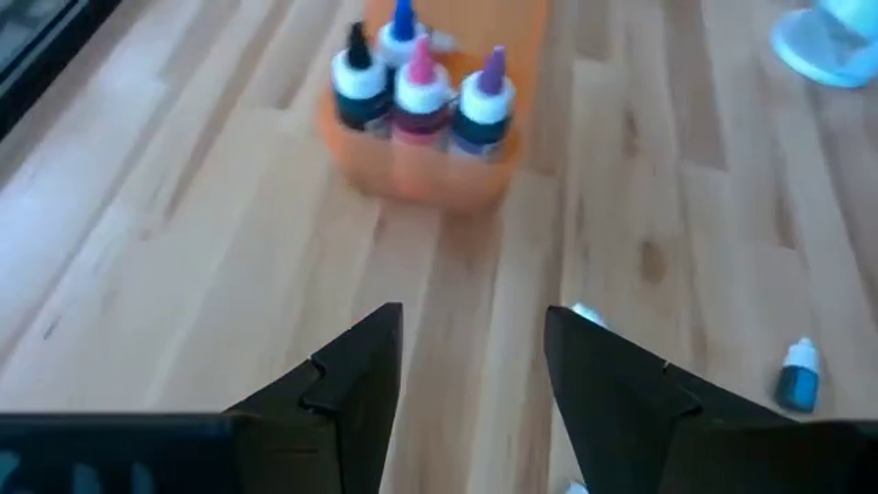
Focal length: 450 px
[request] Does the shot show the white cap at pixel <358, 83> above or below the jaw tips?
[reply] Above.
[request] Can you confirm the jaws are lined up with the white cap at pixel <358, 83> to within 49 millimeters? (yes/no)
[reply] No.
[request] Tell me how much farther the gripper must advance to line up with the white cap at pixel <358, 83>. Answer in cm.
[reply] 16.4 centimeters.
